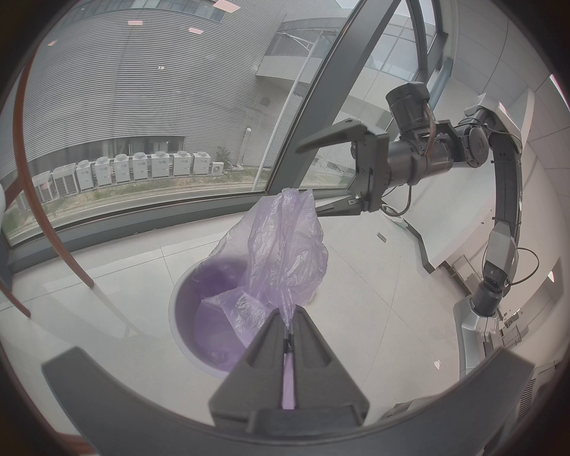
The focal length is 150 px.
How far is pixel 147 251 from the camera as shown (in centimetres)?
40.9

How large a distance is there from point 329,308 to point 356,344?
0.189 metres

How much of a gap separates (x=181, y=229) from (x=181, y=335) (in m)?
0.476

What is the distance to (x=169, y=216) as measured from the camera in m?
0.493

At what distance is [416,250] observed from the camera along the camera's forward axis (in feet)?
5.462

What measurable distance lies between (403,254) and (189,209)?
1.800 metres

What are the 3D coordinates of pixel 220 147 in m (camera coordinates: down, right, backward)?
(-0.332, -0.263, -0.554)

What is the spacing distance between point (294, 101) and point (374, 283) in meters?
1.055

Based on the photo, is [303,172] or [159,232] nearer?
[159,232]

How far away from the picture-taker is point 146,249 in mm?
411

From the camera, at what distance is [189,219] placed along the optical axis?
0.572 metres

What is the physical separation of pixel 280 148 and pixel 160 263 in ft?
2.410

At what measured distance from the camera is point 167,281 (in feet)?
1.259

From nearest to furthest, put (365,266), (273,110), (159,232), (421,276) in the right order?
1. (159,232)
2. (273,110)
3. (365,266)
4. (421,276)

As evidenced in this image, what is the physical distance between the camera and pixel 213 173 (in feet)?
2.034

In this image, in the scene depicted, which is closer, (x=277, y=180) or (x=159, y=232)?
(x=159, y=232)

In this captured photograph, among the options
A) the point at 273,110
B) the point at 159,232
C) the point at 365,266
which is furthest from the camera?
the point at 365,266

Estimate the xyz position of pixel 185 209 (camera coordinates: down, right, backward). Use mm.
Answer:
(-76, -398, -552)

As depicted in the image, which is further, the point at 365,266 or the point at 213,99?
the point at 365,266

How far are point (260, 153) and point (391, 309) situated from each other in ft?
3.582

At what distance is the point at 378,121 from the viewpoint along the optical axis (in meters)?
1.183

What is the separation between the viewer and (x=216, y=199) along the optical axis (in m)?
0.677

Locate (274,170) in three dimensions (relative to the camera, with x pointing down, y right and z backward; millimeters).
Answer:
(-319, -59, -819)
